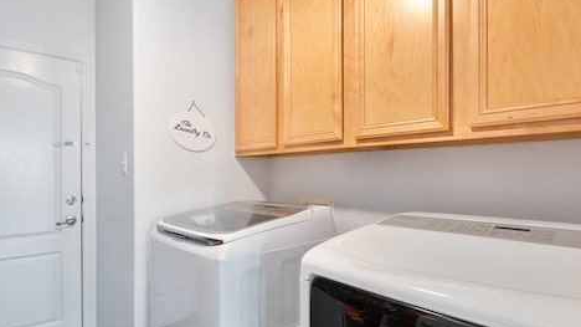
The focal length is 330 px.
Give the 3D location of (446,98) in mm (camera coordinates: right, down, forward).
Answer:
(512, -211, 1127)

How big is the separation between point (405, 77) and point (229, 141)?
3.82 feet

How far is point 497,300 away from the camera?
1.94 feet

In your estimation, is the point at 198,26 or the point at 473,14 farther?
the point at 198,26

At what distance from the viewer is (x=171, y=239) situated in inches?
55.4

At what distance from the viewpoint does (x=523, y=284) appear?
0.63m

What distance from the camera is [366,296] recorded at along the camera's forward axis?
750 mm

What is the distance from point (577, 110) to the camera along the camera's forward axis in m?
0.89

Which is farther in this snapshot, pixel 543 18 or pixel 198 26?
pixel 198 26

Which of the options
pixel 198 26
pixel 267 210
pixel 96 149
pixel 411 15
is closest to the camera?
pixel 411 15

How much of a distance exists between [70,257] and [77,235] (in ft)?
0.51

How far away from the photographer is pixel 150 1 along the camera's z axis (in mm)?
1743

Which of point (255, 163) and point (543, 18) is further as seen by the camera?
point (255, 163)

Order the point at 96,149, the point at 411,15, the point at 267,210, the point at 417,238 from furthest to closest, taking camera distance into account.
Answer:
the point at 96,149
the point at 267,210
the point at 411,15
the point at 417,238

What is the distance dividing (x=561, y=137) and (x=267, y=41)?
4.37 feet

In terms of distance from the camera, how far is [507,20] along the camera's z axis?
100cm

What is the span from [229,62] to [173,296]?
140 cm

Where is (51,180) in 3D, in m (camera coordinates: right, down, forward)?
(-1.61, 0.12, 2.12)

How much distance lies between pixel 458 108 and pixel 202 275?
3.47ft

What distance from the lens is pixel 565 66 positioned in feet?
3.00

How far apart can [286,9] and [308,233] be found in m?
1.11

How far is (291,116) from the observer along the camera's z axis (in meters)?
1.65

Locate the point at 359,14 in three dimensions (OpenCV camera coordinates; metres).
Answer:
(0.27, -0.60, 1.36)
